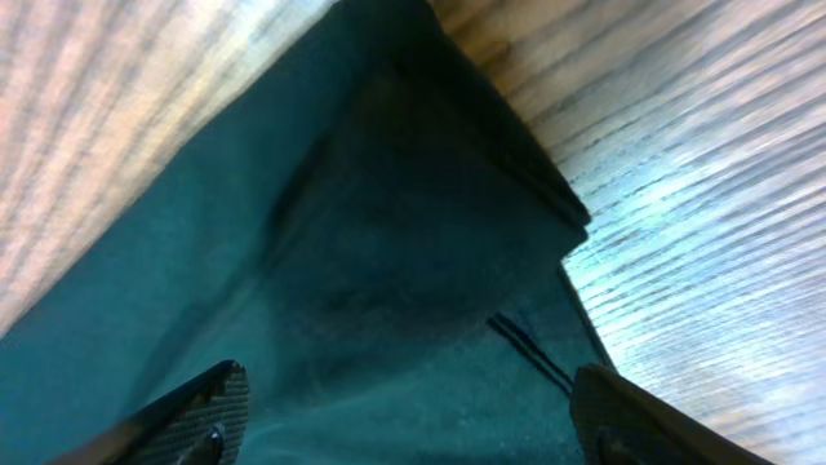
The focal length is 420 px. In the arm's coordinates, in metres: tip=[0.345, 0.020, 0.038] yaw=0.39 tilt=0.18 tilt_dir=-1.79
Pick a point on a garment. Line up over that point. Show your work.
Garment: at (363, 217)
Going straight down, the gripper lands at: (424, 271)
Error right in the picture ≈ -0.019 m
Error up in the picture ≈ 0.017 m
Picture right, in the arm's axes = (cos(yaw), sin(yaw)) = (cos(0.39), sin(0.39)) = (0.925, 0.380)
Picture up, in the arm's axes = (-sin(yaw), cos(yaw)) = (-0.380, 0.925)
Move = error right · picture right + error up · picture up = -0.019 · (0.925, 0.380) + 0.017 · (-0.380, 0.925) = (-0.024, 0.009) m
Goal = tip + move = (0.345, 0.020) + (-0.024, 0.009) = (0.321, 0.029) m
Distance to move = √((-0.024)² + 0.009²) = 0.026 m
Lined up already (within 0.02 m)? 0.026 ≥ 0.02, so no
